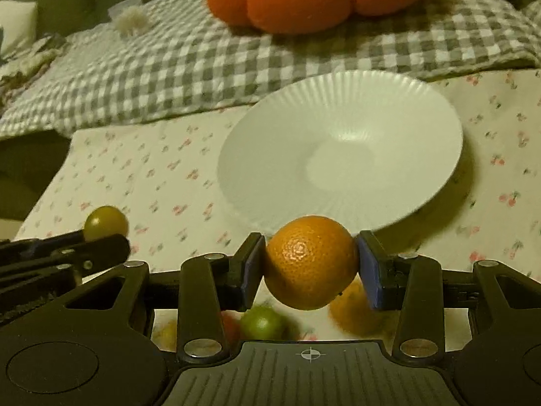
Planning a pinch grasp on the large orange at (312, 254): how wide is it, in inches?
Close to 1.4 inches.

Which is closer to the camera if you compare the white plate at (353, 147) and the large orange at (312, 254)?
That's the large orange.

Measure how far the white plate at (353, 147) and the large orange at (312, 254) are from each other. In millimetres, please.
236 millimetres

